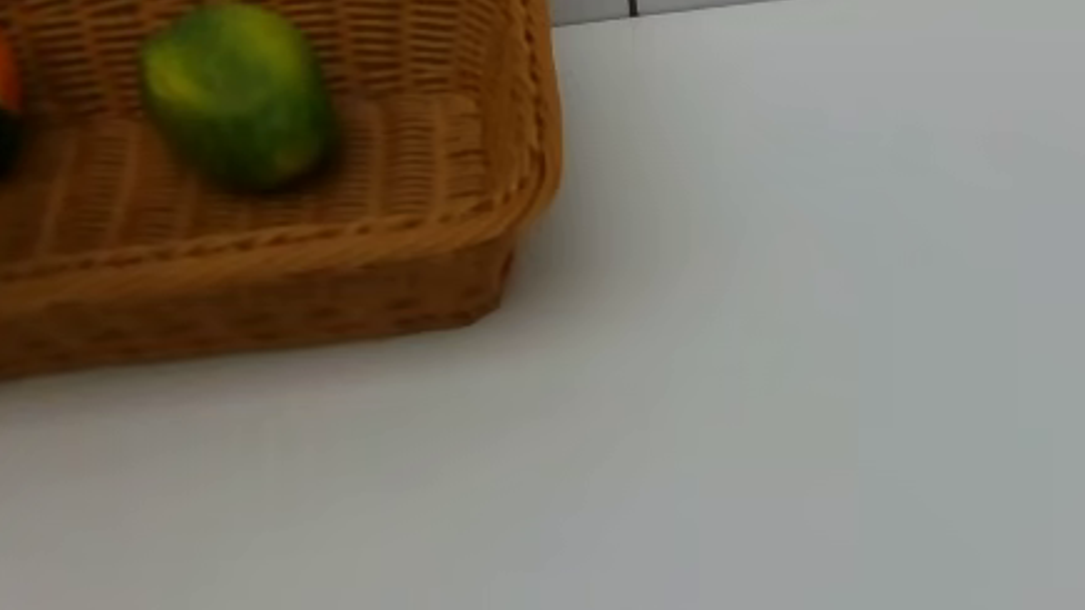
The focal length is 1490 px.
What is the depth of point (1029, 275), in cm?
53.6
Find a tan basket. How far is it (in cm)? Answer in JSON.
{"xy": [105, 257], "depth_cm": 48.5}
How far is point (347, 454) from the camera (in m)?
0.503
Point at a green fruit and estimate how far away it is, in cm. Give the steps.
Position in the image: (232, 78)
Edges: (195, 9), (282, 183)
Apparent size = sqrt((282 - 195)^2 + (183 - 9)^2) = 195 px
True size ≈ 6.9 cm
Distance = focal length * true size / apparent size = 1490 * 6.9 / 195 = 52.7 cm
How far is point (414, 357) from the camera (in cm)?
53.3
